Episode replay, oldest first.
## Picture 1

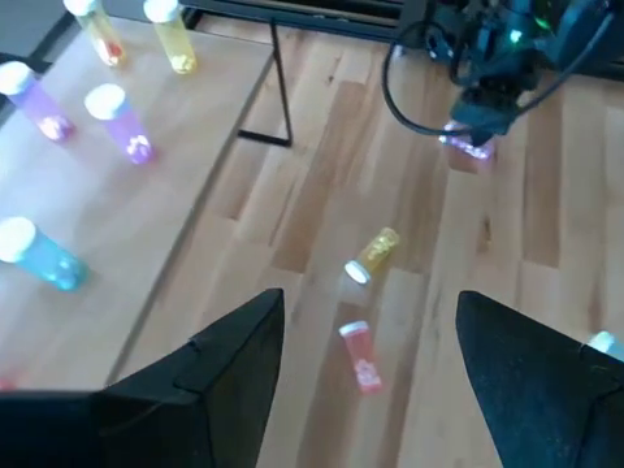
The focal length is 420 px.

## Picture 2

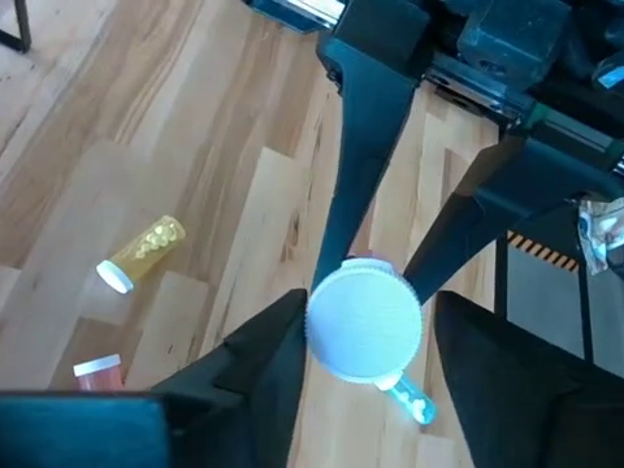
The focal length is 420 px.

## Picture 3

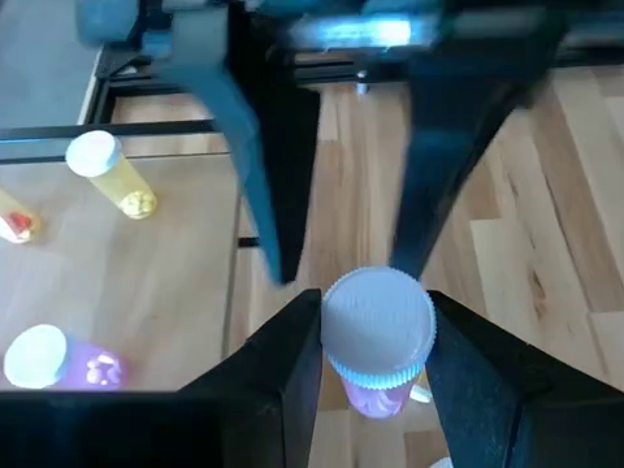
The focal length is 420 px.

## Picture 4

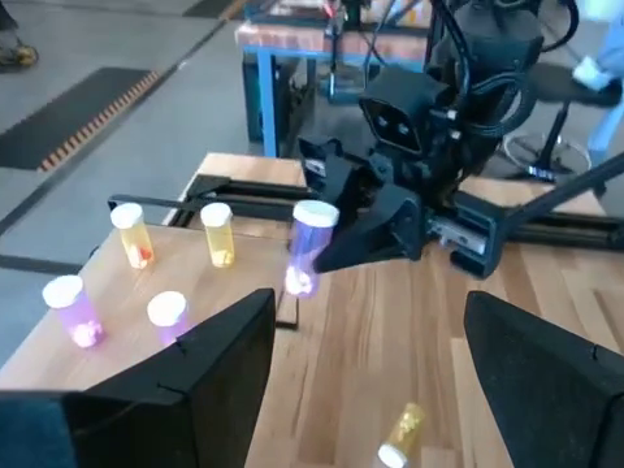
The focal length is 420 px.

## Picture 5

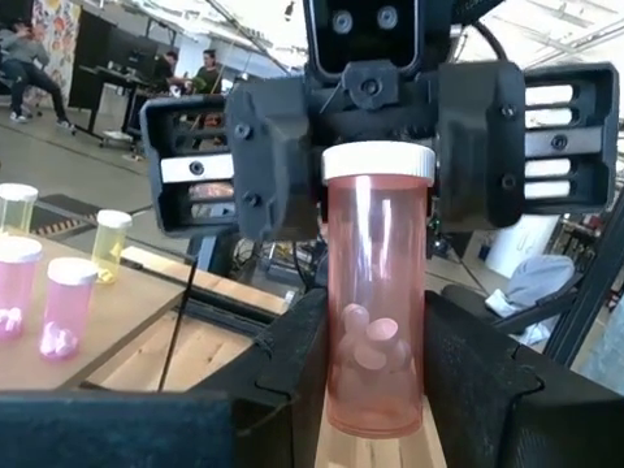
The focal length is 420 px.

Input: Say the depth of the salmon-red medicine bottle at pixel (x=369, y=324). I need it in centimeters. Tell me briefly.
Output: 9.0 cm, roughly.
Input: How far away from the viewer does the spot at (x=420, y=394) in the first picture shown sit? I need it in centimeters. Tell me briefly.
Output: Around 38.9 cm.
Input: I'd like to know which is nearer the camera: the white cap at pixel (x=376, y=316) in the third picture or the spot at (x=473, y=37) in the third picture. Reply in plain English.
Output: Closer: the white cap at pixel (x=376, y=316) in the third picture
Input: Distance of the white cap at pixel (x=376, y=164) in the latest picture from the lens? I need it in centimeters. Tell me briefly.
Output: Somewhere near 8.9 cm.
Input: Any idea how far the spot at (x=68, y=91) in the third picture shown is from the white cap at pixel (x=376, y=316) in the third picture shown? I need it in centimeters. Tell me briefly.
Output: Somewhere around 201.6 cm.
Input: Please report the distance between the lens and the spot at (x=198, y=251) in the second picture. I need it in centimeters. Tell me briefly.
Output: Maybe 35.2 cm.
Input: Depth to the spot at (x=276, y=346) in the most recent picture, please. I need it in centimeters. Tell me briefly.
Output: Somewhere near 7.3 cm.
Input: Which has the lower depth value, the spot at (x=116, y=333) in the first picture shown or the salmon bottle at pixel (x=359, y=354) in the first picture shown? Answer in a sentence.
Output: The closer one is the spot at (x=116, y=333) in the first picture shown.
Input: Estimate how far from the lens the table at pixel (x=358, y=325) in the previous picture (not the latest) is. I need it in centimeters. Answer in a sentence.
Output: It's 54.3 cm away.
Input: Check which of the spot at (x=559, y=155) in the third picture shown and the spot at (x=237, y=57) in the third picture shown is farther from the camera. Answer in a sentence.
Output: The spot at (x=559, y=155) in the third picture shown is the farther one.
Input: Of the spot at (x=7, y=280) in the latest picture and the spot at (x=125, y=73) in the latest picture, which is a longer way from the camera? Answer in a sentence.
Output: The spot at (x=125, y=73) in the latest picture is further away.
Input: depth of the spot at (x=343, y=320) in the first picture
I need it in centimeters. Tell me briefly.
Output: Around 42.7 cm.
